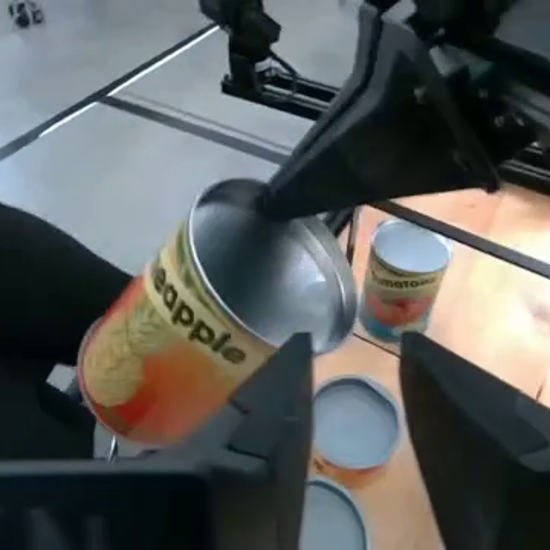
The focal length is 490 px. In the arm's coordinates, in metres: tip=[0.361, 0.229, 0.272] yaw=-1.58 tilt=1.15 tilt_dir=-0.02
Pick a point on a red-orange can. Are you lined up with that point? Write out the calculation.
Red-orange can: pixel (246, 281)
Spot straight below the gripper: below the image
Offset right in the image ≈ -0.035 m
Offset up in the image ≈ 0.060 m
Image right, in the arm's axes = (cos(yaw), sin(yaw)) = (cos(-1.58), sin(-1.58)) = (-0.009, -1.000)
Image up, in the arm's axes = (-sin(yaw), cos(yaw)) = (1.000, -0.009)
Move = offset right · image right + offset up · image up = -0.035 · (-0.009, -1.000) + 0.060 · (1.000, -0.009) = (0.060, 0.034) m
Target = tip + move = (0.361, 0.229) + (0.060, 0.034) = (0.421, 0.263) m
Distance to move = √(0.060² + 0.034²) = 0.069 m
Lined up (within 0.02 m)? 0.069 ≥ 0.02, so no
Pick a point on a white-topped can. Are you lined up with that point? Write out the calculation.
White-topped can: pixel (410, 258)
Spot straight below the gripper: below the image
Offset right in the image ≈ 0.068 m
Offset up in the image ≈ 0.220 m
Image right, in the arm's axes = (cos(yaw), sin(yaw)) = (cos(-1.58), sin(-1.58)) = (-0.009, -1.000)
Image up, in the arm's axes = (-sin(yaw), cos(yaw)) = (1.000, -0.009)
Move = offset right · image right + offset up · image up = 0.068 · (-0.009, -1.000) + 0.220 · (1.000, -0.009) = (0.219, -0.070) m
Target = tip + move = (0.361, 0.229) + (0.219, -0.070) = (0.580, 0.159) m
Distance to move = √(0.219² + (-0.070)²) = 0.230 m
Lined up (within 0.02 m)? 0.230 ≥ 0.02, so no
